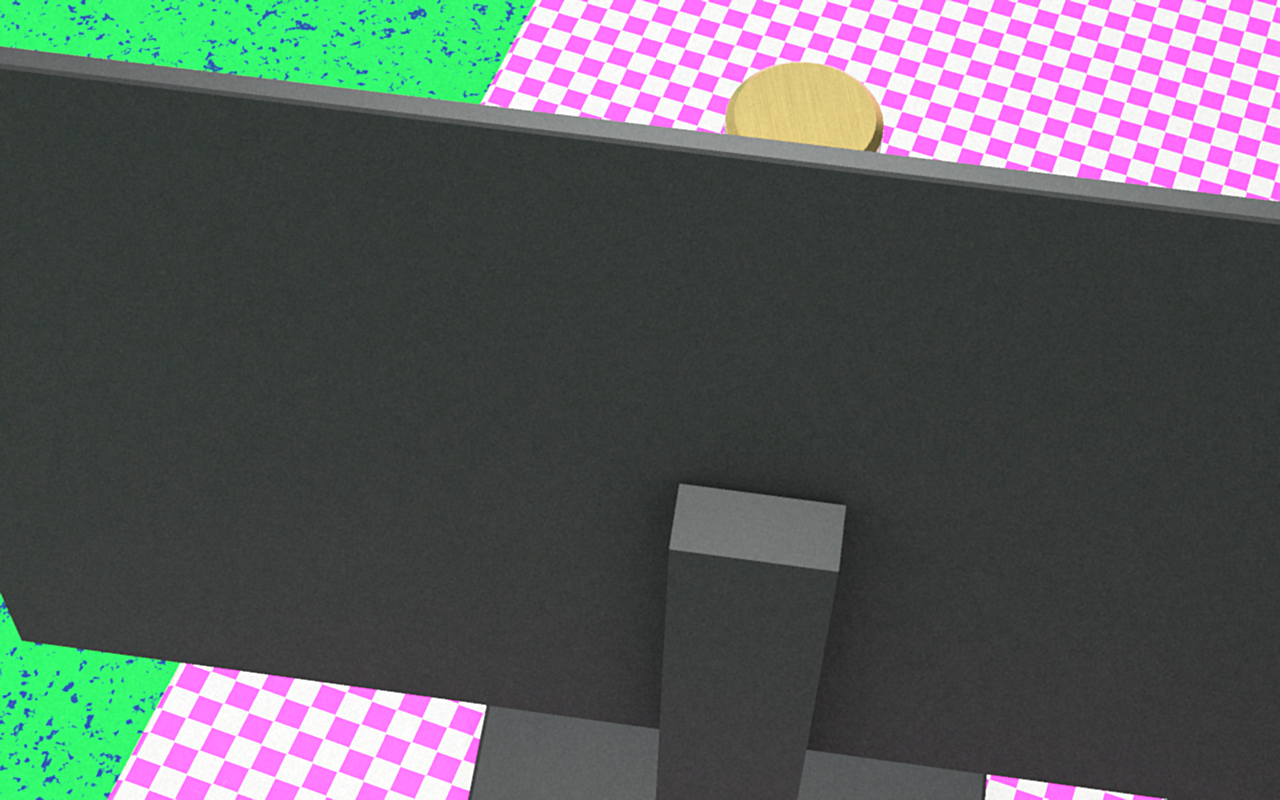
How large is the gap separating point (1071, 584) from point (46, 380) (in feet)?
1.15

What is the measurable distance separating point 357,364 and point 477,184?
0.11m

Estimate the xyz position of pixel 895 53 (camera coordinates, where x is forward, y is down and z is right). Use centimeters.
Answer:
(123.9, -18.6, 13.7)

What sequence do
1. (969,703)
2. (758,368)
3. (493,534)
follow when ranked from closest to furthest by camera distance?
(758,368) < (493,534) < (969,703)

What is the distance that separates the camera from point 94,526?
84.7 cm

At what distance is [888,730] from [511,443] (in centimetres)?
22.4

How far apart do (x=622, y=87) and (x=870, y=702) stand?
45.7 cm

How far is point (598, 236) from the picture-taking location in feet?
2.16

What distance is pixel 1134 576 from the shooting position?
0.77 meters

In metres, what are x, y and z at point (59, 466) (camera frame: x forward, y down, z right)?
(0.814, 0.023, -0.204)

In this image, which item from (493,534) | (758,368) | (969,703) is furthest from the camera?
(969,703)

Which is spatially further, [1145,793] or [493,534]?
[1145,793]

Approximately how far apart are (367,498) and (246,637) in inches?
5.27

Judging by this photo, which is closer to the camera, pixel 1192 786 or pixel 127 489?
pixel 127 489

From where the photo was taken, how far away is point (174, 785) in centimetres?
100.0

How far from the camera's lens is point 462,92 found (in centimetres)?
244.0

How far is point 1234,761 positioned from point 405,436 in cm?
34.4

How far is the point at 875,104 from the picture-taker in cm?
107.7

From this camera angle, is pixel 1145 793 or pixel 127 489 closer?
pixel 127 489

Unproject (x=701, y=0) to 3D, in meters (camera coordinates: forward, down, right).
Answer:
(1.258, -0.217, 0.033)

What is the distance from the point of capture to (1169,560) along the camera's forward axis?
0.76 meters

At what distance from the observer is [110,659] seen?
2.07 m

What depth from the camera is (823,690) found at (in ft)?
2.86
